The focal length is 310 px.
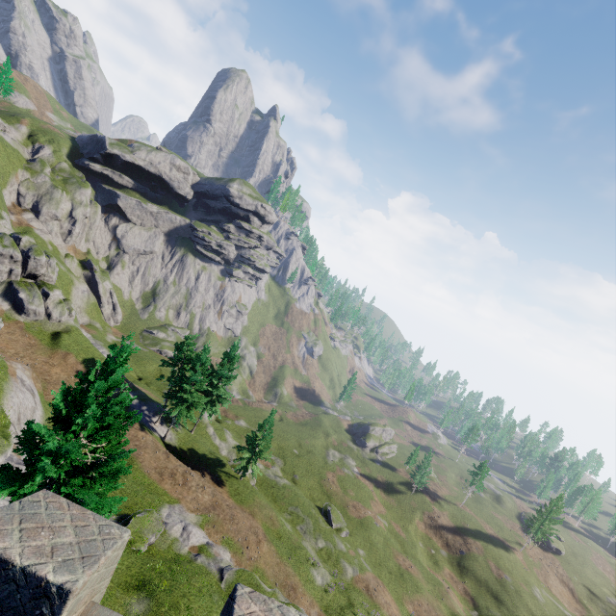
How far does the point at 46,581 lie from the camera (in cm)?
298

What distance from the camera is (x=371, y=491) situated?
202ft

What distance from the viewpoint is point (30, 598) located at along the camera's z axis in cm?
301

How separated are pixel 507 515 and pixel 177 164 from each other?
120 m

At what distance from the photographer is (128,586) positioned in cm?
1869

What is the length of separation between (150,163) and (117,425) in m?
77.2

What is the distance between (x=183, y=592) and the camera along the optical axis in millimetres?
19594

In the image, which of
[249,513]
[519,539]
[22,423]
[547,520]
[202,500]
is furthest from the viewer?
[519,539]

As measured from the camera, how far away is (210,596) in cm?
2064

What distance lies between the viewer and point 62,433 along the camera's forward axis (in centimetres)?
1035

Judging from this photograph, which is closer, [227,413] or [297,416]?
[227,413]

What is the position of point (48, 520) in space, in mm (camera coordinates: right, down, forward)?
(-3111, 2545, 3693)

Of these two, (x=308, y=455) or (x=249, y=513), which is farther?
(x=308, y=455)

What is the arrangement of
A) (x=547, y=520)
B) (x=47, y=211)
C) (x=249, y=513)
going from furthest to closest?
1. (x=547, y=520)
2. (x=47, y=211)
3. (x=249, y=513)

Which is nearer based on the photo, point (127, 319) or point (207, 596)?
point (207, 596)

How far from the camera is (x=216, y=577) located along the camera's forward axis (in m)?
23.4

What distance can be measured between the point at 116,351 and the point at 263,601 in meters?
9.66

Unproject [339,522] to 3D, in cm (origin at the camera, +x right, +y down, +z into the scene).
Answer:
(456, 3125, 4494)

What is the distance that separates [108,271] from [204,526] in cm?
5857

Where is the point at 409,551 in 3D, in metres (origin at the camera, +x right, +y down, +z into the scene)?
(16.84, 40.48, 51.09)

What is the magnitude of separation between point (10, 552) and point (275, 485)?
4946 centimetres

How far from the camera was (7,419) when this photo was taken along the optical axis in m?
20.9

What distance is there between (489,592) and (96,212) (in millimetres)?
104206
